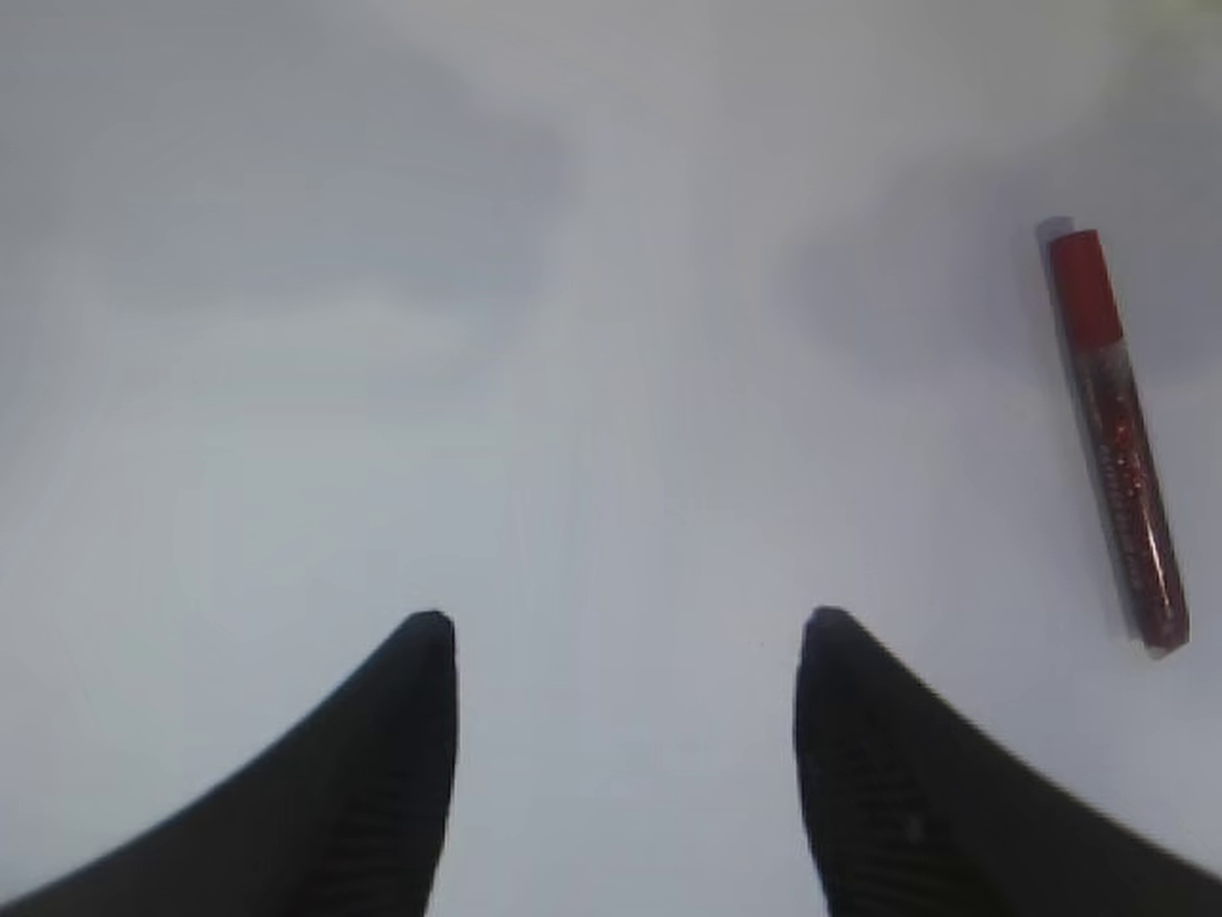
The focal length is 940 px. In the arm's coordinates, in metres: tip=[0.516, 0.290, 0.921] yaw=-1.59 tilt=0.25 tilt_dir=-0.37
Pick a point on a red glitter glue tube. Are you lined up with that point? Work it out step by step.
Red glitter glue tube: at (1079, 268)
Spot straight below the gripper: (575, 468)
Error right in the image: about 0.140 m
Error up in the image: about 0.058 m
Image right, in the arm's axes = (cos(yaw), sin(yaw)) = (cos(-1.59), sin(-1.59)) = (-0.019, -1.000)
Image up, in the arm's axes = (-sin(yaw), cos(yaw)) = (1.000, -0.019)
Move = error right * image right + error up * image up = 0.140 * (-0.019, -1.000) + 0.058 * (1.000, -0.019) = (0.055, -0.141) m
Target = tip + move = (0.516, 0.290) + (0.055, -0.141) = (0.571, 0.149) m
Length of the move = sqrt(0.055^2 + (-0.141)^2) = 0.151 m
Lined up (within 0.02 m)? 0.151 >= 0.02, so no
